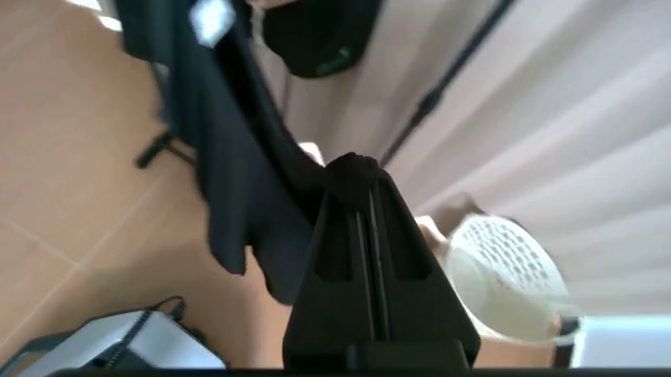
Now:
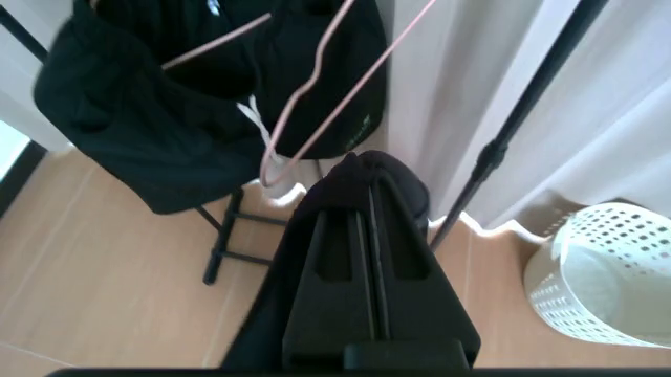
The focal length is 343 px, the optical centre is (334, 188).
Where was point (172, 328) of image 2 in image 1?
[86, 192]
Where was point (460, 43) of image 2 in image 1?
[444, 19]
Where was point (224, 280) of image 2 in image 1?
[157, 169]
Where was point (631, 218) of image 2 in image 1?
[516, 239]
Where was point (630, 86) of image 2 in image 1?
[549, 106]
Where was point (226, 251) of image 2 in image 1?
[169, 146]
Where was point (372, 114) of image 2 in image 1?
[352, 52]
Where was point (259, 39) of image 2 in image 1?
out of view
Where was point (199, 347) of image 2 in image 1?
[107, 219]
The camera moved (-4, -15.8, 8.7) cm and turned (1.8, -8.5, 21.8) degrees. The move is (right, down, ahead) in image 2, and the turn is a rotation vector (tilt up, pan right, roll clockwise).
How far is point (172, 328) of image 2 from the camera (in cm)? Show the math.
In image 1: (86, 192)
Lens distortion: small
Without the rotation = (86, 192) rotated by (-1.8, 8.5, -21.8) degrees = (173, 277)
Disparity in y = 277 - 328 = -51 px
Pixels from centre = 277 - 188 = 89 px
Depth = (focal length · move down - pixels from centre · move ahead) / disparity = (343 · (-15.8) - 89 · 8.7) / (-51) = (-5419.4 - 774.3) / (-51) = -6193.7 / (-51) = 121.4 cm
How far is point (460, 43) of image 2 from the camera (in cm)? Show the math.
In image 1: (444, 19)
Lens distortion: small
Without the rotation = (444, 19) rotated by (-1.8, 8.5, -21.8) degrees = (427, -14)
Disparity in y = -14 - 43 = -57 px
Pixels from centre = -14 - 188 = -202 px
Depth = (focal length · move down - pixels from centre · move ahead) / disparity = (343 · (-15.8) - (-202) · 8.7) / (-57) = (-5419.4 - (-1757.4)) / (-57) = -3662 / (-57) = 64.2 cm
